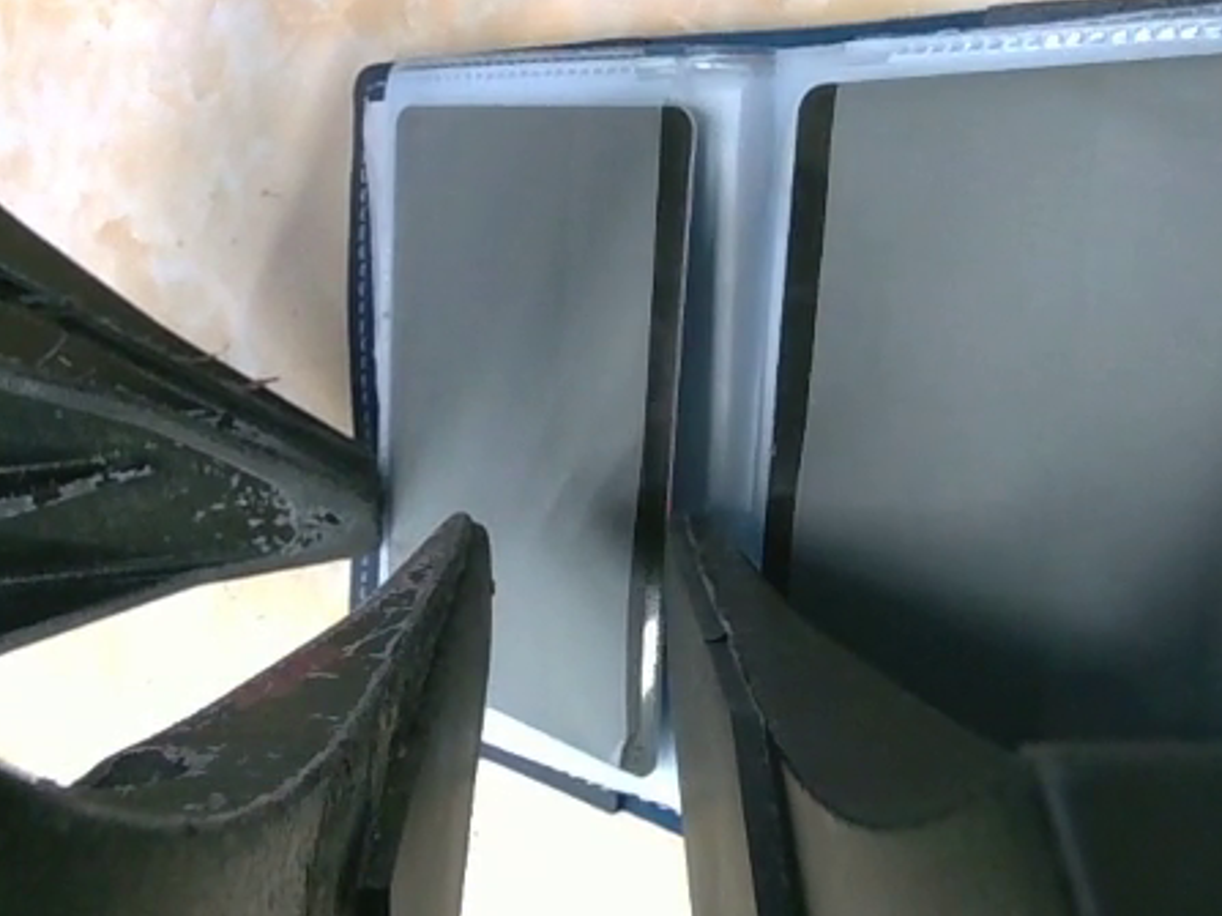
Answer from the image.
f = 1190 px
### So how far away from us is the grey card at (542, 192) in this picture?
~15.4 centimetres

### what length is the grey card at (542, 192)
~8.4 centimetres

